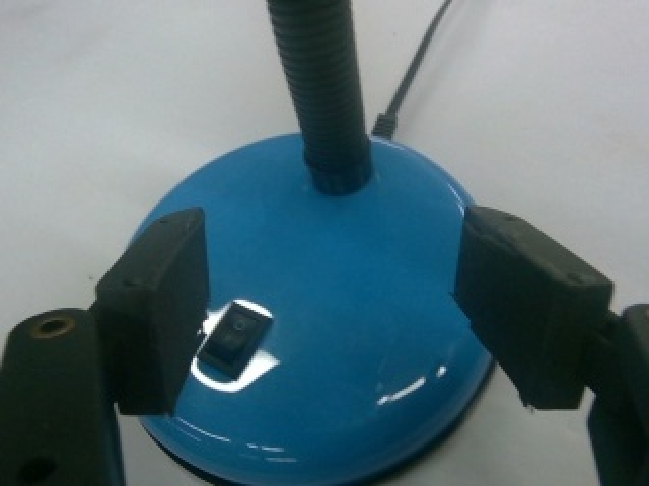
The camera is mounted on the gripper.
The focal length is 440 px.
(1) Which is nearer in depth, point 195,282 or the black rocker switch at 234,337?
1) point 195,282
2) the black rocker switch at 234,337
Solution: 1
(2) Give the depth of point 428,442 relative to the camera.
1) 27.1 cm
2) 12.5 cm
Solution: 2
(3) Estimate how far the black rocker switch at 234,337 lies from point 228,335 in the physical scene. Measure in centimetres.
Solution: 0.2 cm
(4) How much distance separates the camera from point 337,381?
1) 12.3 cm
2) 47.1 cm
3) 24.0 cm
4) 6.3 cm
Solution: 1
(5) Tell me how far into the scene point 238,401 sits, measured from the camera.
1) 24.8 cm
2) 12.2 cm
Solution: 2
(6) What's the depth of point 242,422 in this frame?
1) 12.0 cm
2) 4.3 cm
3) 7.2 cm
4) 19.9 cm
Solution: 1
